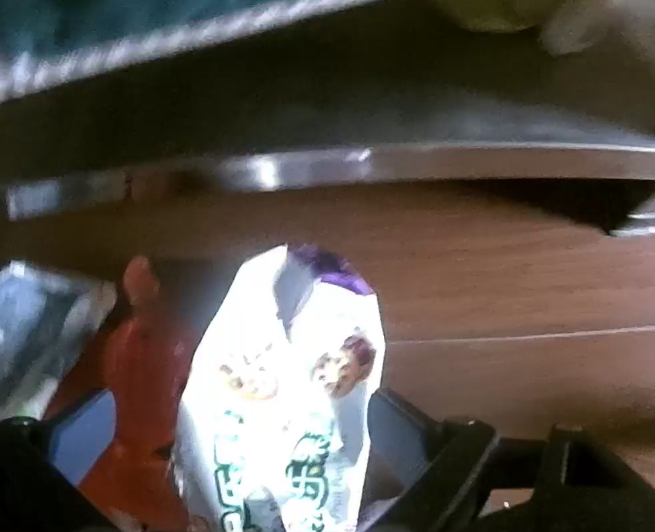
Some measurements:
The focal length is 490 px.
Question: Locate the wood floor and estimate the distance from the camera (mm). Return JSON.
Answer: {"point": [557, 294], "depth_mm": 259}

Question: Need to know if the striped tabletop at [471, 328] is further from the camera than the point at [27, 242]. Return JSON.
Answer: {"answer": null}

